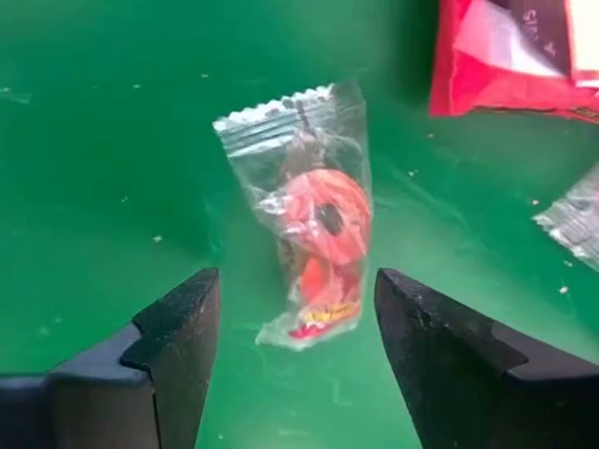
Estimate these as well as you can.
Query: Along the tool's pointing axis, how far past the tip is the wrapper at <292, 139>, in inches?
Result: 0.3 inches
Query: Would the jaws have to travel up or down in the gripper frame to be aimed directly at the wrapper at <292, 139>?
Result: up
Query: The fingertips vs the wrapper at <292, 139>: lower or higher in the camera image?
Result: lower
